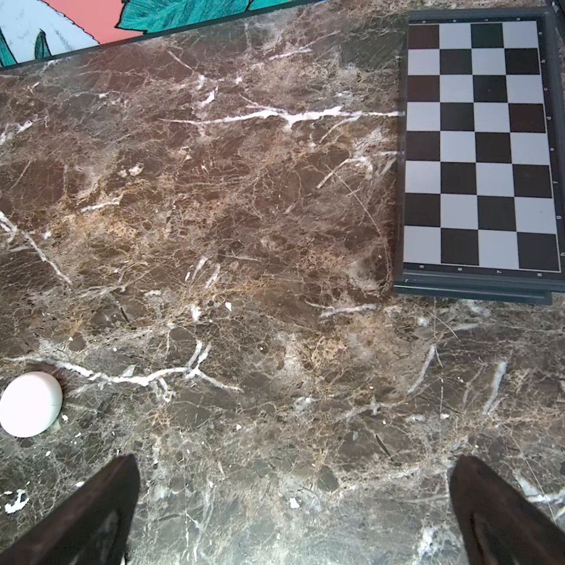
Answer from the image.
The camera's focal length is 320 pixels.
Vertical direction in the photo, the chessboard located at (480, 146) to the white round case located at (30, 404): down.
In the image, the sideways direction away from the white round case located at (30, 404) for the gripper is right.
Carrying the chessboard located at (480, 146) to the white round case located at (30, 404) means a horizontal move to the left in the frame.
